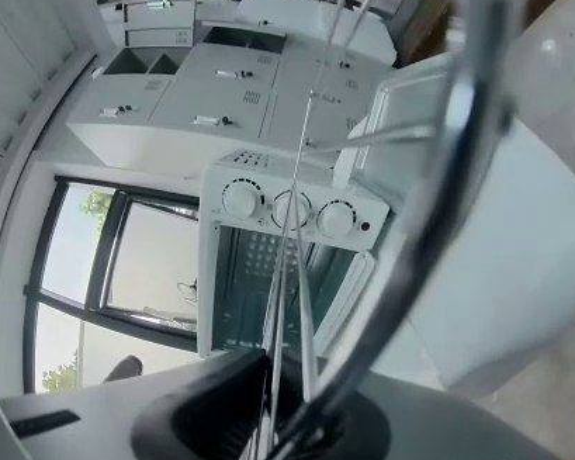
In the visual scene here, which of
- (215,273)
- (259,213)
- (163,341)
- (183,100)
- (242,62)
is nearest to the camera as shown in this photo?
(259,213)

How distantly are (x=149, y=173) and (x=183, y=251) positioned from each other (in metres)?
0.629

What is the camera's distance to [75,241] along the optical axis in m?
1.151

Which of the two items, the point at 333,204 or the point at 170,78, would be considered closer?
the point at 333,204

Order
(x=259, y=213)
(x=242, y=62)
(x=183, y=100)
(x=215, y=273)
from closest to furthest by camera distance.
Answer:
(x=259, y=213), (x=215, y=273), (x=183, y=100), (x=242, y=62)

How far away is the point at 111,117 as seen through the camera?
2.161 ft

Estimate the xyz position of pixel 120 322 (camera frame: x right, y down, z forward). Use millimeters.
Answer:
(-1038, 571, 1016)

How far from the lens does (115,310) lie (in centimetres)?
108.7

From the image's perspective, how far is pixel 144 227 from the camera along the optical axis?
1343 millimetres

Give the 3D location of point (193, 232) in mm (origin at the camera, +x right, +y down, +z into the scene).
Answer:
(-719, 15, 1530)

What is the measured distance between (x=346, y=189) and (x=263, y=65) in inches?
37.20

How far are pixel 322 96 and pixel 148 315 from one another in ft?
5.471

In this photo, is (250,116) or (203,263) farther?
(250,116)

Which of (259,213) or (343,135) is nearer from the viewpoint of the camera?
(259,213)

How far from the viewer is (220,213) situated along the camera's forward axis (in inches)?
10.52

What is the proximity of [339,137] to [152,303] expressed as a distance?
1.517m

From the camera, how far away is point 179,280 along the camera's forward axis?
4.537 feet

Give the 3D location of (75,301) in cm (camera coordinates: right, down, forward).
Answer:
(-147.4, 48.1, 101.3)

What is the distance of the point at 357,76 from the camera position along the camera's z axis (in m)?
0.984

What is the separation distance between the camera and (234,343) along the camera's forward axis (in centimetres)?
44.0

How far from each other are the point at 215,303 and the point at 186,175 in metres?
0.906

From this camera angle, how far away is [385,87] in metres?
0.355

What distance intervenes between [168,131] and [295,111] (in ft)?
1.685
